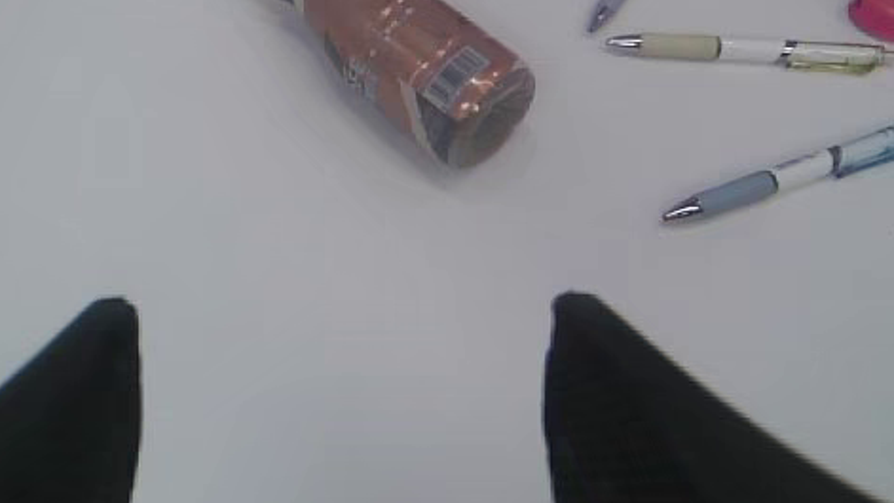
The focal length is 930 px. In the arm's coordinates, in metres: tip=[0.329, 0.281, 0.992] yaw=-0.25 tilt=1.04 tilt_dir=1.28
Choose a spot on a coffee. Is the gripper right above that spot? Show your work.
Coffee: pixel (397, 50)
Going straight down, the gripper lands: below the image
Offset right in the image ≈ 0.039 m
Offset up in the image ≈ 0.227 m
Image right, in the arm's axes = (cos(yaw), sin(yaw)) = (cos(-0.25), sin(-0.25)) = (0.969, -0.247)
Image up, in the arm's axes = (-sin(yaw), cos(yaw)) = (0.247, 0.969)
Move = offset right * image right + offset up * image up = 0.039 * (0.969, -0.247) + 0.227 * (0.247, 0.969) = (0.094, 0.210) m
Target = tip + move = (0.329, 0.281) + (0.094, 0.210) = (0.423, 0.491) m
Distance to move = sqrt(0.094^2 + 0.210^2) = 0.230 m
Lined up (within 0.02 m)? 0.230 >= 0.02, so no
